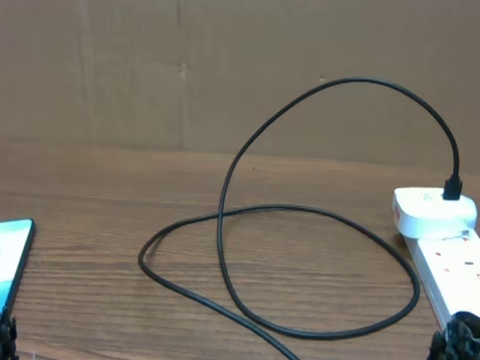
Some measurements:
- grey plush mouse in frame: No.
